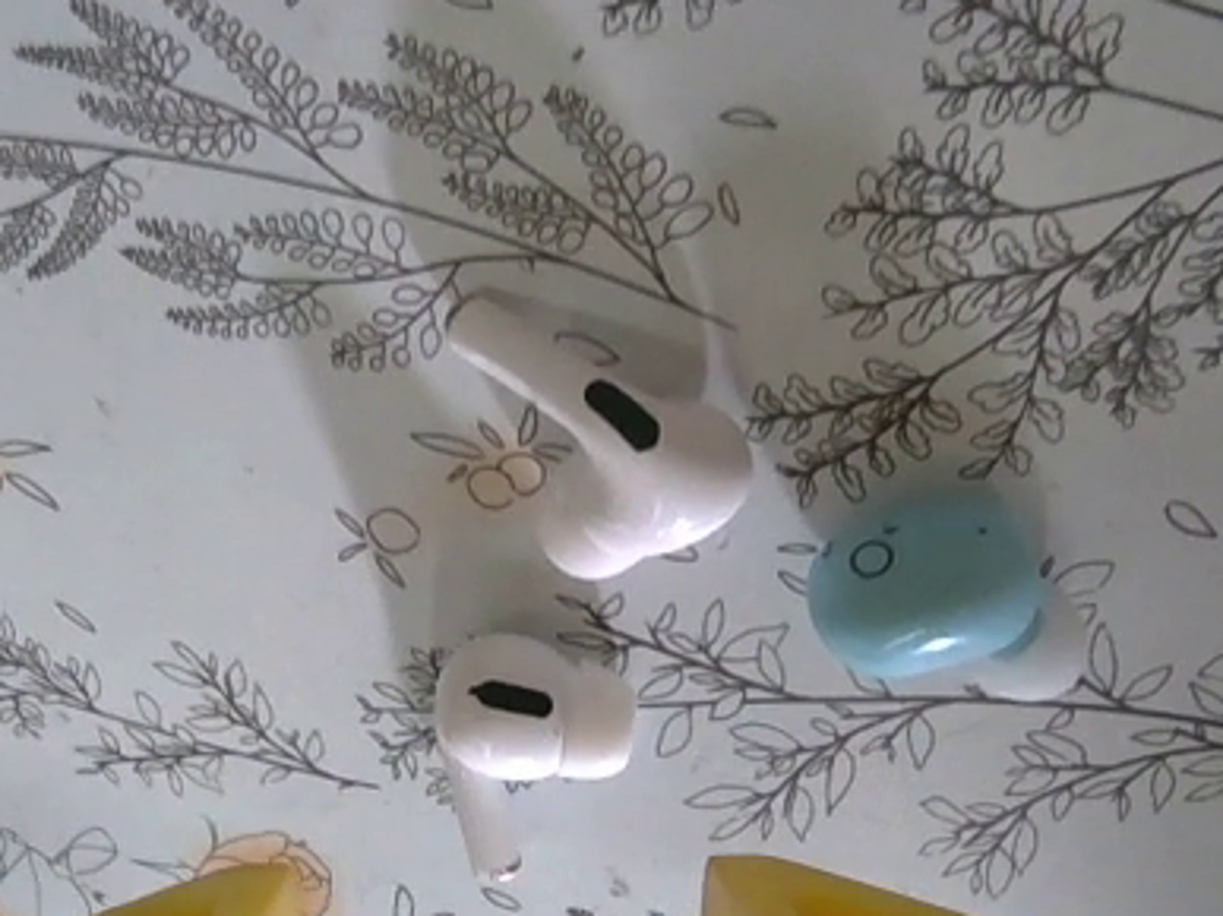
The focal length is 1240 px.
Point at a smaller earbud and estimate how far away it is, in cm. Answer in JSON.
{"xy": [933, 585], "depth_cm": 11.3}
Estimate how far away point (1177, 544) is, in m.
0.121
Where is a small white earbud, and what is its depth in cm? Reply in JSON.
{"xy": [665, 469], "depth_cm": 11.2}
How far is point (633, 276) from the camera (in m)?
0.121
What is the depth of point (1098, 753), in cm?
13.1
